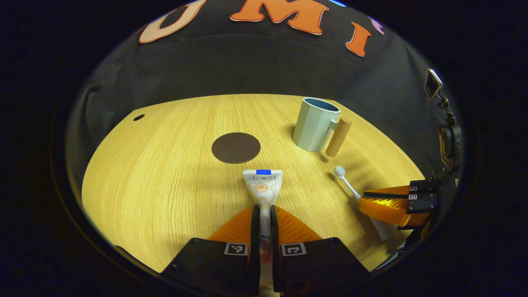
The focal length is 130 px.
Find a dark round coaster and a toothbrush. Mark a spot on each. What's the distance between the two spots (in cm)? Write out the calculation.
Dark round coaster: at (235, 147), depth ≈ 25.2 cm
Toothbrush: at (340, 171), depth ≈ 19.0 cm
Gap in the image plane ≈ 18.6 cm
Depth gap = 25.2 - 19.0 = 6.2 cm
Straight-line distance = √(gap in the image plane² + depth gap²) = √(18.6² + 6.2²) = 19.6 cm
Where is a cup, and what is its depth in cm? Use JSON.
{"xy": [319, 121], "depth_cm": 20.6}
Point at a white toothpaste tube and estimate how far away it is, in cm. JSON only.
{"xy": [262, 180], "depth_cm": 15.0}
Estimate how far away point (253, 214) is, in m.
0.112
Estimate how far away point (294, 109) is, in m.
0.424
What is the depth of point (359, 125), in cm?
40.3
